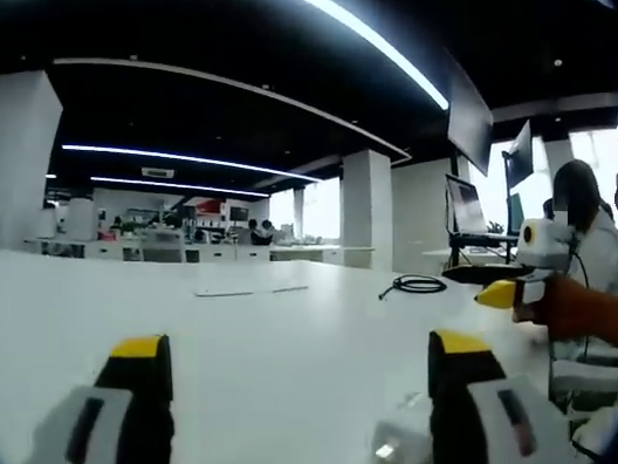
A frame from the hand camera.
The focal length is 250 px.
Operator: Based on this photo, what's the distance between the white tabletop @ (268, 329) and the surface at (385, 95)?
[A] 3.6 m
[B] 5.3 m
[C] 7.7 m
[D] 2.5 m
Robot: A
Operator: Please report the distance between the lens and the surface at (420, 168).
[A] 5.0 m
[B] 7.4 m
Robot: A
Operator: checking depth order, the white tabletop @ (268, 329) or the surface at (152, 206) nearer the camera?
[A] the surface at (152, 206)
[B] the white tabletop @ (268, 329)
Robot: B
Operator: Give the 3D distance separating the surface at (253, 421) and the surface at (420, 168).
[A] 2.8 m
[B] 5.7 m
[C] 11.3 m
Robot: B
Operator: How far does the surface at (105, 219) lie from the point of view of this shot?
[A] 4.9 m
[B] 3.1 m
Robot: A
